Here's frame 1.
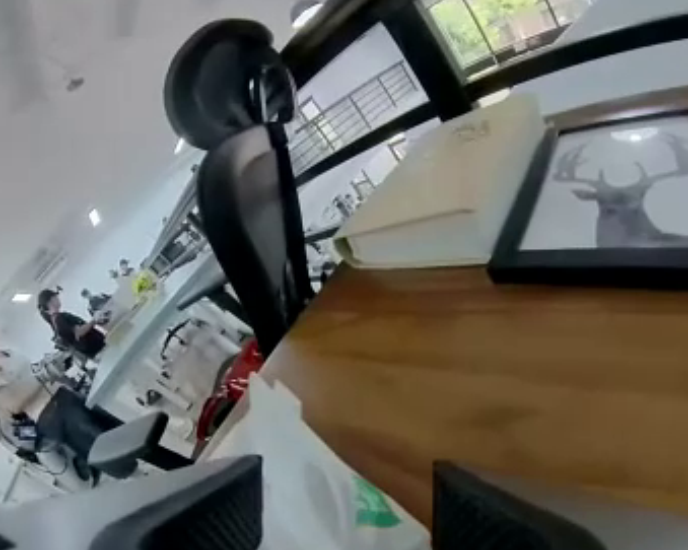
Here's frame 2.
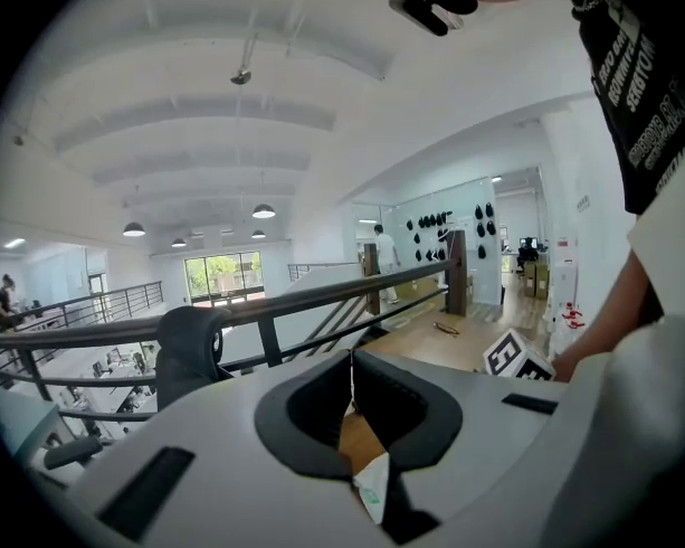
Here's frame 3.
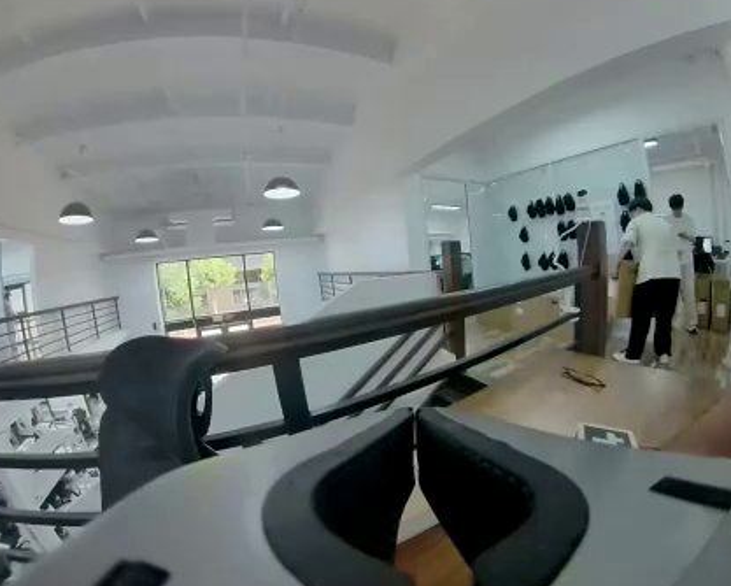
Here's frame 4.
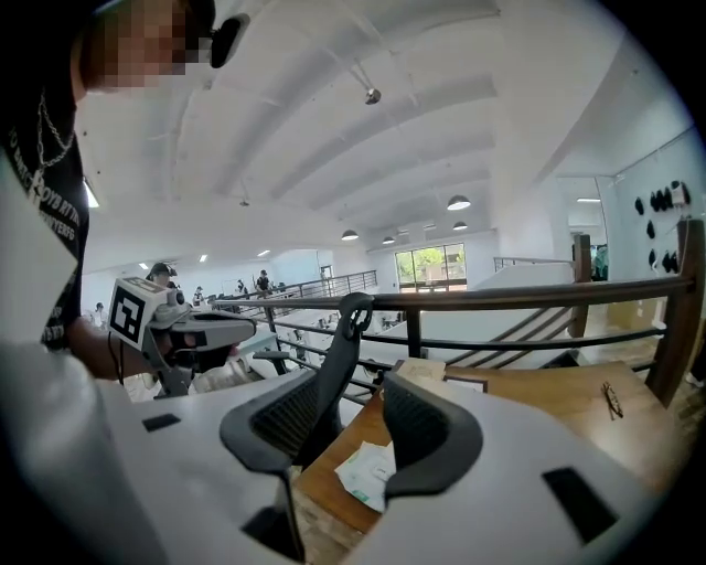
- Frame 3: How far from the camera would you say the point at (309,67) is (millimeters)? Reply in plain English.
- The camera is separated from the point at (309,67) by 2703 mm.
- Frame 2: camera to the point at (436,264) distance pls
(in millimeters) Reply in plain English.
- From the lens, the point at (436,264) is about 1199 mm away.
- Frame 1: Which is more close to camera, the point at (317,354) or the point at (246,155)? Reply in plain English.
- Of the point at (246,155) and the point at (317,354), the one nearer the lens is the point at (317,354).
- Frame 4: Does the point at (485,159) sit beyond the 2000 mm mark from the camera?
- Yes.
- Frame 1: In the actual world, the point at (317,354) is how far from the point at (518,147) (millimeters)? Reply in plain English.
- The straight-line distance between the point at (317,354) and the point at (518,147) is 241 mm.
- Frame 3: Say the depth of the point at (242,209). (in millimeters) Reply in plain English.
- The distance from the camera to the point at (242,209) is 5454 mm.
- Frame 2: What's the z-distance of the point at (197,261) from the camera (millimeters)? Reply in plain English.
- Along the camera's viewing axis, the point at (197,261) is 4966 mm out.
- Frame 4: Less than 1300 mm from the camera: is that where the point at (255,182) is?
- No.
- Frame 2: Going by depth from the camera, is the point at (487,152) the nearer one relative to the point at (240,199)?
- Yes.
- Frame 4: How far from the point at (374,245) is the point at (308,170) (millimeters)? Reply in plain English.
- Measured point to point, the point at (308,170) and the point at (374,245) are 3868 mm apart.
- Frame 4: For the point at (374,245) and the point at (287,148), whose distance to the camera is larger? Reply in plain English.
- Seen from the camera, of the point at (374,245) and the point at (287,148) the further one is the point at (374,245).
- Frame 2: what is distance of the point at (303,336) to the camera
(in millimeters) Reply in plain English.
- Seen from the camera, the point at (303,336) lies at a depth of 2079 mm.
